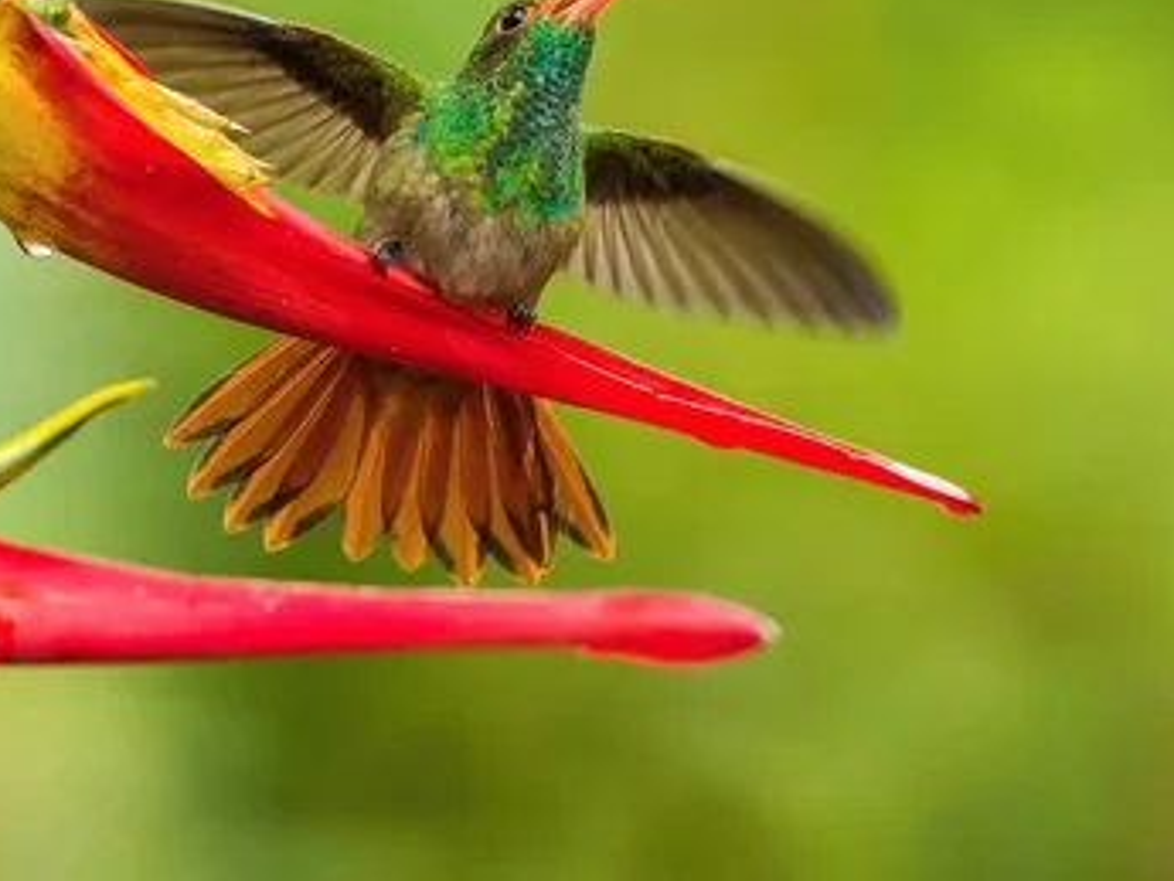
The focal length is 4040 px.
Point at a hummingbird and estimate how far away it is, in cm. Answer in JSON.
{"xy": [474, 246], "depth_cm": 53.0}
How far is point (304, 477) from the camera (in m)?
0.488
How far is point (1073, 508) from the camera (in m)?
0.680
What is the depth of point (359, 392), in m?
0.495
